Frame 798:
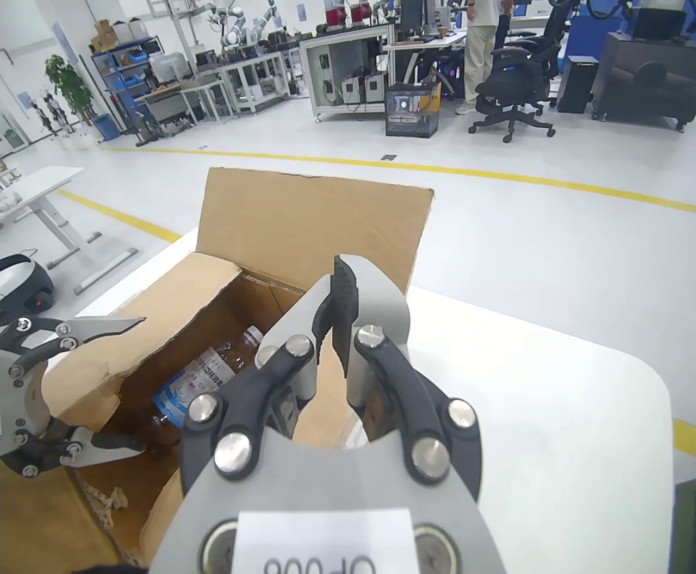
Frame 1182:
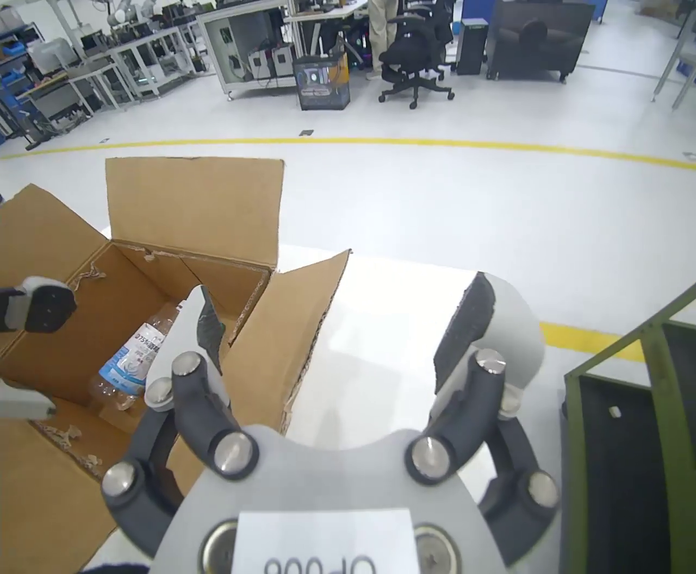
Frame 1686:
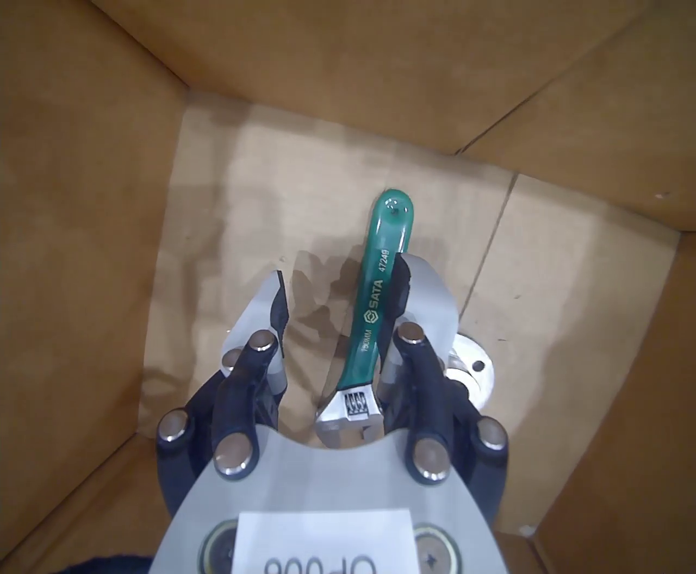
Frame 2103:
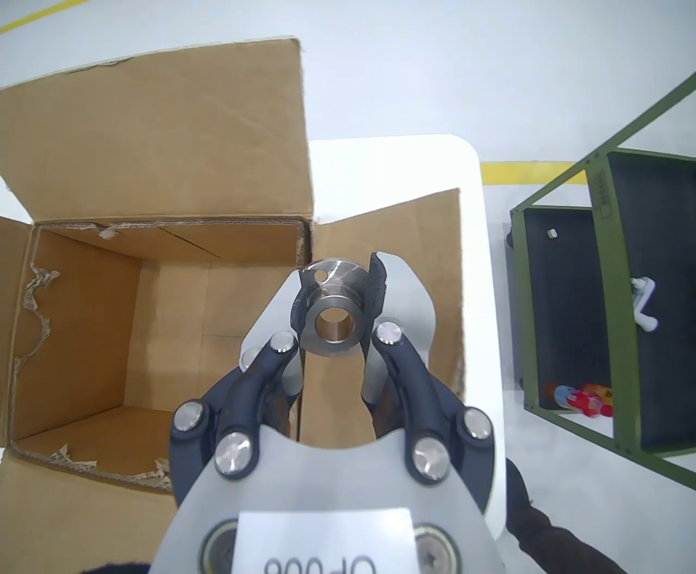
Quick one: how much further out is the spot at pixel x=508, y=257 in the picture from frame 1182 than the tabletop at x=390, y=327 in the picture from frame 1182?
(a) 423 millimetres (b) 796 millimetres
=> b
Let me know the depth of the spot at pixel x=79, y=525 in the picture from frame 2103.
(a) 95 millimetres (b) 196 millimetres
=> b
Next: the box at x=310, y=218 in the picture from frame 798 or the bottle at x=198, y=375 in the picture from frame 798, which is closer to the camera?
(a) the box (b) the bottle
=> a
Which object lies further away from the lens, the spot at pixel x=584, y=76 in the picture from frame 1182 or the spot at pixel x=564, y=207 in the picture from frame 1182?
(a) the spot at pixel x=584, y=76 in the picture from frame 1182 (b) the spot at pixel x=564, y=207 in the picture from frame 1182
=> a
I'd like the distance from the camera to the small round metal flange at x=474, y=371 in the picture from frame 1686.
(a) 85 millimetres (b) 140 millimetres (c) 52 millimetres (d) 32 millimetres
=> b
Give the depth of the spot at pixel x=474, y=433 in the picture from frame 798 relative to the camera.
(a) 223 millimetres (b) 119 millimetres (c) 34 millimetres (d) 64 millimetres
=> d
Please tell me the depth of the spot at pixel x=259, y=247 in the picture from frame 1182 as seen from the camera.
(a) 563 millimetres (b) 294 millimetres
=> b
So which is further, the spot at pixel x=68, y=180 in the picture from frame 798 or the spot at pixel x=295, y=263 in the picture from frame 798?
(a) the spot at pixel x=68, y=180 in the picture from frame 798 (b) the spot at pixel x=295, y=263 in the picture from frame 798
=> a
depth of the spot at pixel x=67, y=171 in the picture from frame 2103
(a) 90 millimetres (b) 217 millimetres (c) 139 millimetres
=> b
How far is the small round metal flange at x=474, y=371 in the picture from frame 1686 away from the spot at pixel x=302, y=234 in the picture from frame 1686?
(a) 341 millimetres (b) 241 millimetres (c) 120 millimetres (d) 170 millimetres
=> c
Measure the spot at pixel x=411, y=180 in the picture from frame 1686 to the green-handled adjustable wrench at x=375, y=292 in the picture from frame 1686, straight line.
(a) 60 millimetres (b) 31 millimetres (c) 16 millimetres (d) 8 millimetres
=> a
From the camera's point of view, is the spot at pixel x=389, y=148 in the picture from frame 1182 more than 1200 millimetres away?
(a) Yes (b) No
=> a
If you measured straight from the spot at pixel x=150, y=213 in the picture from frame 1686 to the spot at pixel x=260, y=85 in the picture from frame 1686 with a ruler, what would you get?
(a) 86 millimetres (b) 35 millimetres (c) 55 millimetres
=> a
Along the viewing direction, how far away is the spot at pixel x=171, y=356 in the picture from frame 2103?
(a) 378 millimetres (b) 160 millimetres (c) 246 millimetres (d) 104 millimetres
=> a
